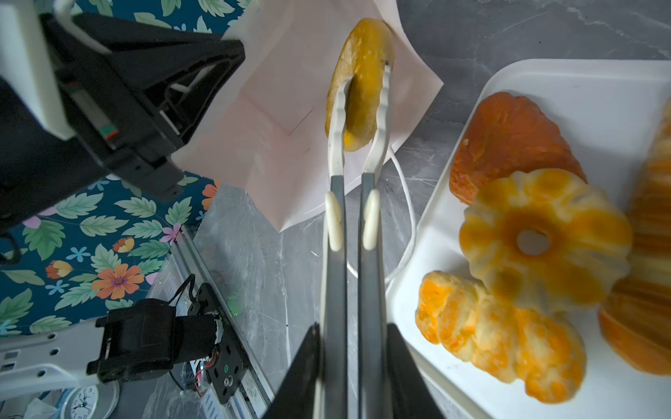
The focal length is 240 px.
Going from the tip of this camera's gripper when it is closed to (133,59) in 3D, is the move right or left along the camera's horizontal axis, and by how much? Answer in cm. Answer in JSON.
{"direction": "left", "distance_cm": 11.4}

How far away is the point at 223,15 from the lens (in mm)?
512

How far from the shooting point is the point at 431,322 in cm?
19.9

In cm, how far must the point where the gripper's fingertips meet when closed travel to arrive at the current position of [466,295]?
13.0

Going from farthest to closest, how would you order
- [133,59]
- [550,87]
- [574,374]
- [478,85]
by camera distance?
[478,85] > [550,87] > [574,374] > [133,59]

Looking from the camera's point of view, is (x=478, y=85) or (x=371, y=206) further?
(x=478, y=85)

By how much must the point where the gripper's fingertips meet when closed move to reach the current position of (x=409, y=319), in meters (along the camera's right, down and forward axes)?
(0.062, 0.064, 0.152)

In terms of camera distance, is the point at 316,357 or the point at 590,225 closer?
the point at 316,357

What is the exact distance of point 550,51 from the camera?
0.799 ft

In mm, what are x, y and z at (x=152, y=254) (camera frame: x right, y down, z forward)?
(-510, 125, 601)

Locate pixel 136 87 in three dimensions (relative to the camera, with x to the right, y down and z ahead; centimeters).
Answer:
(-11.1, -5.6, 12.1)

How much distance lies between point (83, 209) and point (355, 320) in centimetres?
61.0

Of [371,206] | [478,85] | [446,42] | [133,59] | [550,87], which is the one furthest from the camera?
[446,42]

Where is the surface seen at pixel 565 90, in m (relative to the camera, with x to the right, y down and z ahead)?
(0.205, -0.101, 0.224)

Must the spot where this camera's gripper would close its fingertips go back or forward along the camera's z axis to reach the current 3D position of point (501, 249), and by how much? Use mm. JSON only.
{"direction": "forward", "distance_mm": 58}

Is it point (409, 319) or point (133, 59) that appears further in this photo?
point (409, 319)

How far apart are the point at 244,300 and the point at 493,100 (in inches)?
17.54

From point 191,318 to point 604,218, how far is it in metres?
0.492

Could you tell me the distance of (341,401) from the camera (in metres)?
0.061

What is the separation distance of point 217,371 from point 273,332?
13.3 centimetres

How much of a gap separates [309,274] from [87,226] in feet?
1.743

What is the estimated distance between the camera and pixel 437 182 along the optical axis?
0.851 feet

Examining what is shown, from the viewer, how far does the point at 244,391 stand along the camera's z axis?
13.80 inches

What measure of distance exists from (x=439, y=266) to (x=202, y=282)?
0.482 m

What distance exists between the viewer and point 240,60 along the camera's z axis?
170mm

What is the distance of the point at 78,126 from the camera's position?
109mm

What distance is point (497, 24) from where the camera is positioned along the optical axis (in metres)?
0.284
